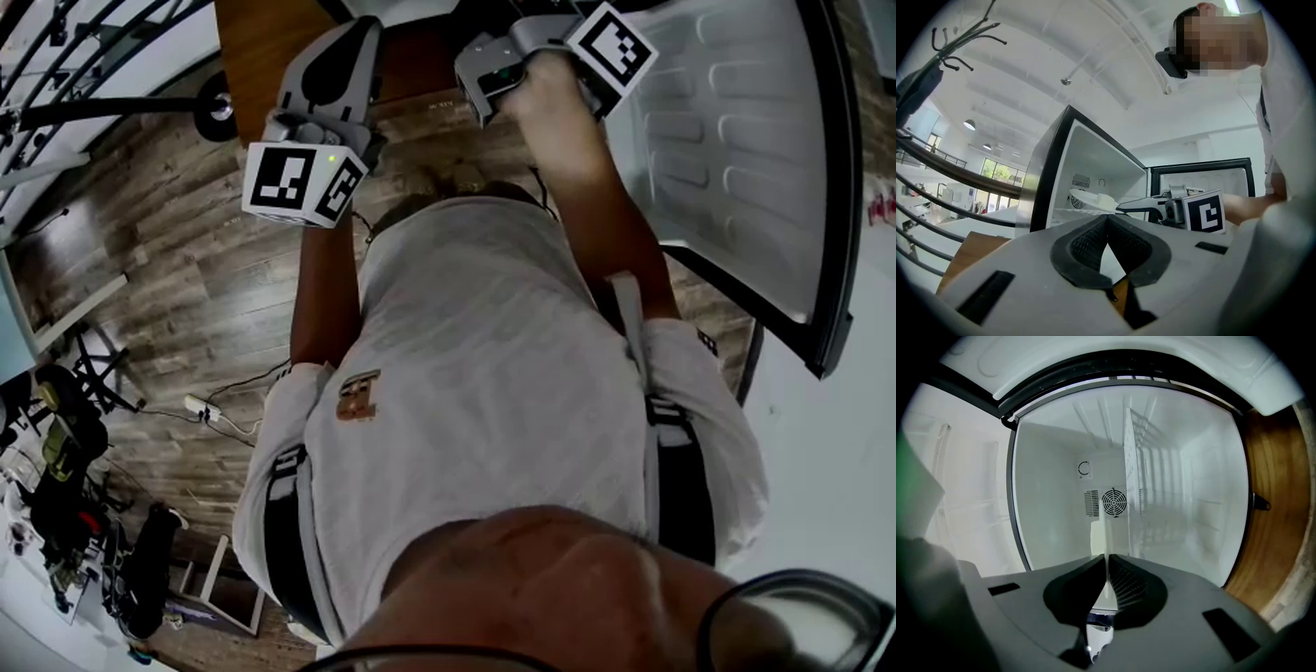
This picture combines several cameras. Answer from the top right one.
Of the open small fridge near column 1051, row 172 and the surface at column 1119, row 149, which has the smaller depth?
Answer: open small fridge near column 1051, row 172
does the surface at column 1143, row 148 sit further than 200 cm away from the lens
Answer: Yep
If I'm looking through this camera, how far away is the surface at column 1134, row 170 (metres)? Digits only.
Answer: 0.443
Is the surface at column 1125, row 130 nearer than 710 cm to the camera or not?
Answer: Yep
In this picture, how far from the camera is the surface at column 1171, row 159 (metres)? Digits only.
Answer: 3.591
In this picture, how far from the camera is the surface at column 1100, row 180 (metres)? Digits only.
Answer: 0.514
